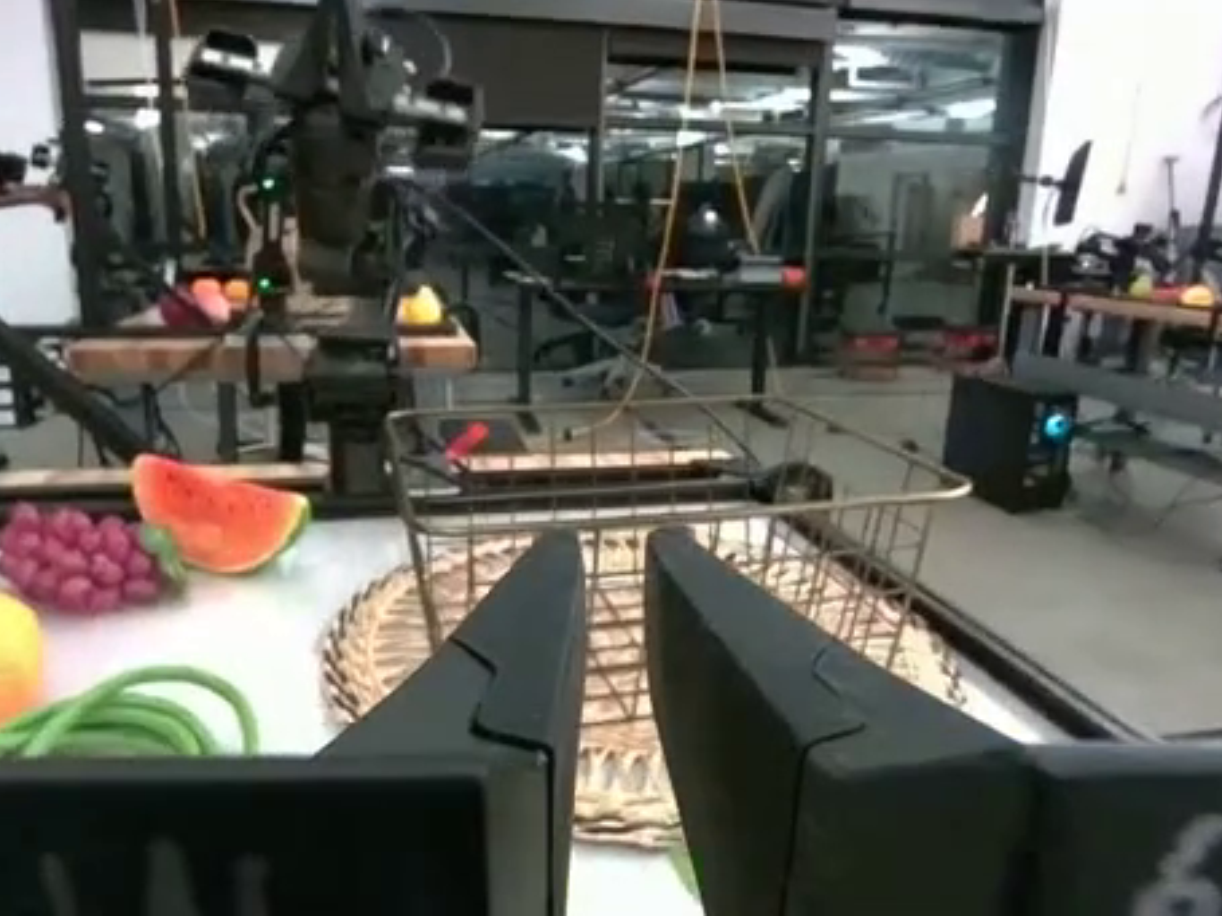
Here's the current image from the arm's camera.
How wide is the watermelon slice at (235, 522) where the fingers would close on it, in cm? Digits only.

6.6

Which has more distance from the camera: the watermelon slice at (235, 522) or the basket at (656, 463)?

basket

